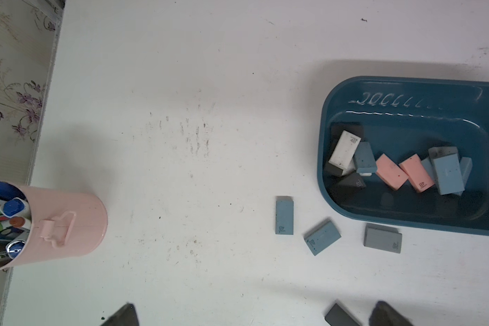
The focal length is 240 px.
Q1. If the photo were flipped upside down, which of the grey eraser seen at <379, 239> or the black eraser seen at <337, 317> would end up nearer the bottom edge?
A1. the grey eraser

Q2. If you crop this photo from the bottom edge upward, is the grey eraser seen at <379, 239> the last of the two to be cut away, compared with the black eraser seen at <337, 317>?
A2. yes

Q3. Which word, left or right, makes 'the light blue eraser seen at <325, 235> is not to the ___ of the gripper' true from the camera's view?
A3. left

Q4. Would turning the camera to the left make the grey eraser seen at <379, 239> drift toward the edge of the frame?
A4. yes

